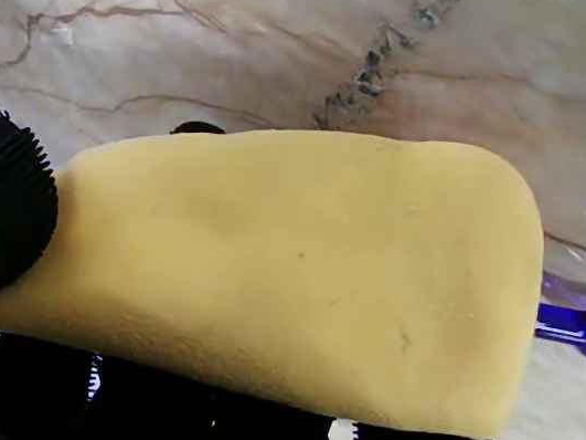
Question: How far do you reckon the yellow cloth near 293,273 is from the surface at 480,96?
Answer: I get 4.2 centimetres.

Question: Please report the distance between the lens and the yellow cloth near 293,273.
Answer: 9.4 centimetres, roughly.

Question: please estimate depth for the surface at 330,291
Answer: That's 9.4 centimetres.

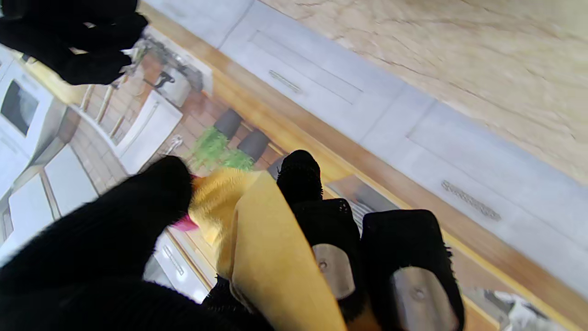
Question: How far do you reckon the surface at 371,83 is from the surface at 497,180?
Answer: I get 22.5 centimetres.

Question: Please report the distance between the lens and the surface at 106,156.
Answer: 60.0 centimetres, roughly.

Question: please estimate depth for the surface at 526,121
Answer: That's 26.5 centimetres.

